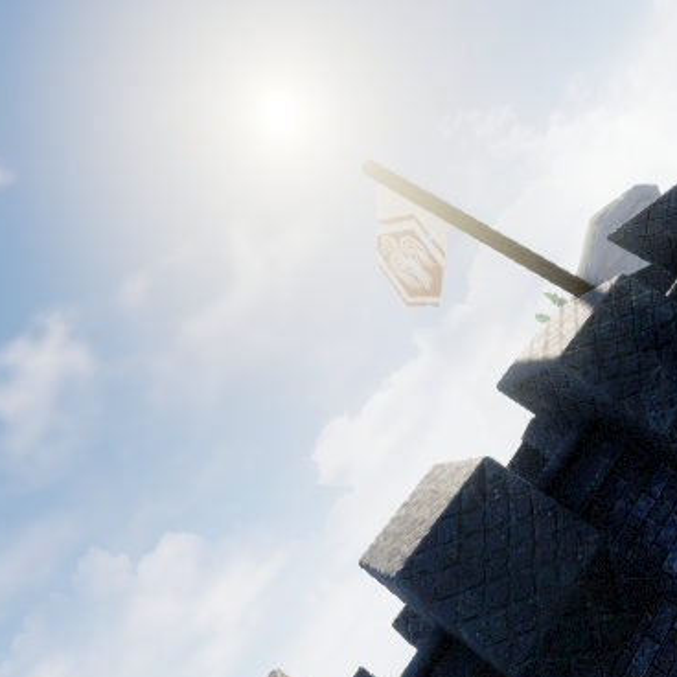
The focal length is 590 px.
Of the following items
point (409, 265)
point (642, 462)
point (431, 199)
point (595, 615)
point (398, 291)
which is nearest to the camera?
point (595, 615)

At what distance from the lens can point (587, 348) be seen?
17.9ft

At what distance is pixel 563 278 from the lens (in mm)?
7824

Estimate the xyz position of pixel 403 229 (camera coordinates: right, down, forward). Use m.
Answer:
(1.13, -1.78, 9.77)

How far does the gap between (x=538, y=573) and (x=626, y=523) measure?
1.22m

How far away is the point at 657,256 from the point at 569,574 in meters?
4.23

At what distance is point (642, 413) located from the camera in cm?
507

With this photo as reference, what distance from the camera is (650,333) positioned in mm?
5462

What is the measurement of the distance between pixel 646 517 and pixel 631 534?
8.8 inches

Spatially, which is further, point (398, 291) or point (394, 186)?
point (398, 291)

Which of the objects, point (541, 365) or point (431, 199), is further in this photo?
point (431, 199)

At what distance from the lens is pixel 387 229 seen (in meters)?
10.1

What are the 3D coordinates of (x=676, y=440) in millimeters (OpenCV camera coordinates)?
(3064, 922, 4961)

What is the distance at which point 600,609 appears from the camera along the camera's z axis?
4.41 metres

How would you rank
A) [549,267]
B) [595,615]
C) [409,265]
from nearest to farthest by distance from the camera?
[595,615]
[549,267]
[409,265]

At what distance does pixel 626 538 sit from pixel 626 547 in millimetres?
85

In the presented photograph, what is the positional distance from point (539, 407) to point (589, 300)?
126 cm

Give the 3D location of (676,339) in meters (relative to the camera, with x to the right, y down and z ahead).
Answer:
(3.29, 0.01, 5.40)

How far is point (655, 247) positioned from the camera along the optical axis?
22.3ft

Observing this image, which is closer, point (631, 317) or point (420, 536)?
point (420, 536)

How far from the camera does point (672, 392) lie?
5.13 m

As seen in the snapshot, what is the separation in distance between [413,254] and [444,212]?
1540 mm

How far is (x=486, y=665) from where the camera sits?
15.2ft
